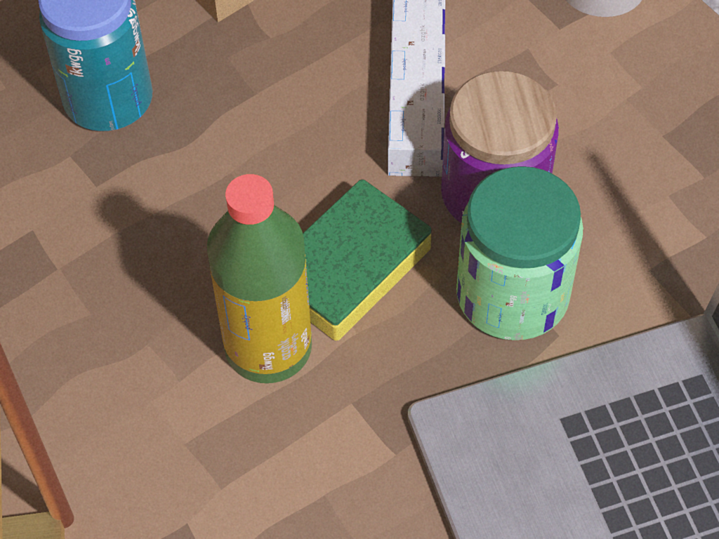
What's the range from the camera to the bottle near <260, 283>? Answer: 103 cm.
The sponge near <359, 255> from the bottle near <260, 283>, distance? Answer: 16 cm.
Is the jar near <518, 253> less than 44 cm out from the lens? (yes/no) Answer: No.
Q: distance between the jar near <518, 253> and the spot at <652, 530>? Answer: 21 cm.
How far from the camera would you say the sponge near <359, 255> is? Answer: 117 cm.
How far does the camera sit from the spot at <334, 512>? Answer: 110 cm.
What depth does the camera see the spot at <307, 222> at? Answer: 122 cm.
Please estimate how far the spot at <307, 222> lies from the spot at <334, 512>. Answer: 24 cm.
